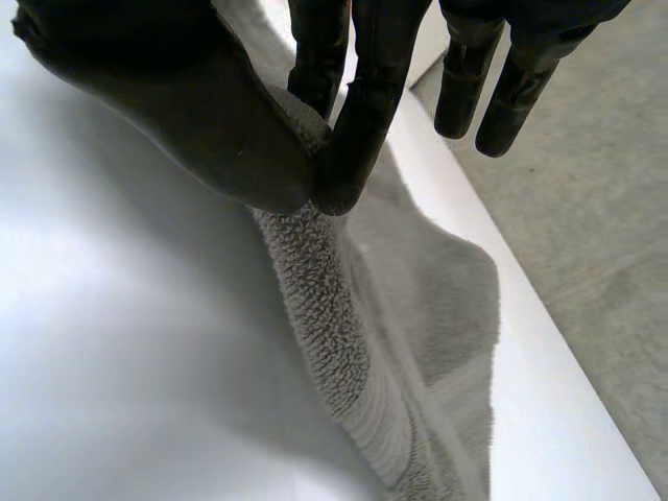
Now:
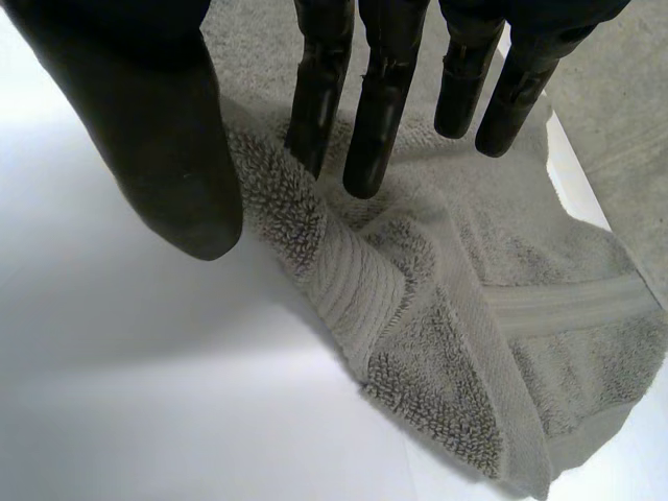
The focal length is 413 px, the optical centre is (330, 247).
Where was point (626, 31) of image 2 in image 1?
[558, 180]
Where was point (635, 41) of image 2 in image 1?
[567, 188]
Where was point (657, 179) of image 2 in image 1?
[609, 313]
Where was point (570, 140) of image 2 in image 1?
[527, 274]
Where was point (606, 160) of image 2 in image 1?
[562, 294]
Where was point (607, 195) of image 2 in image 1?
[568, 328]
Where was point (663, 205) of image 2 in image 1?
[619, 339]
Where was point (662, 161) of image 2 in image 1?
[610, 296]
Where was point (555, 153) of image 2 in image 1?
[513, 294]
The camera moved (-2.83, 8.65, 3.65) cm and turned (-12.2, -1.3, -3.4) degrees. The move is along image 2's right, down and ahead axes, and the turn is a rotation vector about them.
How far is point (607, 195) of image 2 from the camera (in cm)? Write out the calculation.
Match in image 1: (568, 328)
Lens distortion: small
Corrected for the turn = (568, 328) rotated by (12.2, 1.3, 3.4) degrees = (573, 254)
Shift in y = 254 − 195 = 59 px
Pixels from centre = 254 − 247 = 7 px
Depth = (focal length × move down − pixels from centre × move ahead) / shift = (413 × 8.65 − 7 × 3.65) / 59 = (3572.45 − 25.55) / 59 = 3546.9 / 59 = 60.1 cm
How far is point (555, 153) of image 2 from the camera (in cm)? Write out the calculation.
Match in image 1: (513, 294)
Lens distortion: small
Corrected for the turn = (513, 294) rotated by (12.2, 1.3, 3.4) degrees = (523, 217)
Shift in y = 217 − 153 = 64 px
Pixels from centre = 217 − 247 = -30 px
Depth = (focal length × move down − pixels from centre × move ahead) / shift = (413 × 8.65 − (-30) × 3.65) / 64 = (3572.45 − (-109.5)) / 64 = 3681.95 / 64 = 57.5 cm
